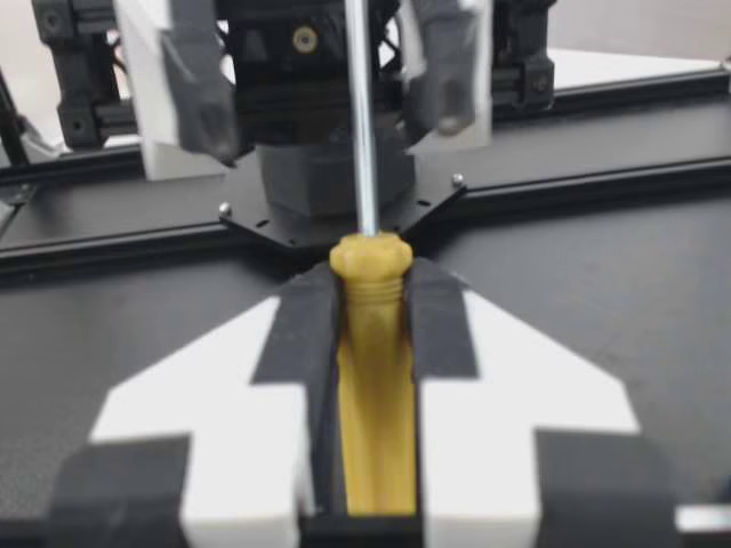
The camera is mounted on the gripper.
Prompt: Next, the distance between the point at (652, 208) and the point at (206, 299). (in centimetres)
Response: Approx. 35.7 centimetres.

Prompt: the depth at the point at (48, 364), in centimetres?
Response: Approx. 49.0 centimetres.

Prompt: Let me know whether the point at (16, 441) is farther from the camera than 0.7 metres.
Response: No.

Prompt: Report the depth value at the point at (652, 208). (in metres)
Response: Approx. 0.581 metres.

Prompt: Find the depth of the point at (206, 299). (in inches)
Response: Approx. 20.9 inches.

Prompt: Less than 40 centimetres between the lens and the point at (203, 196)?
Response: No.

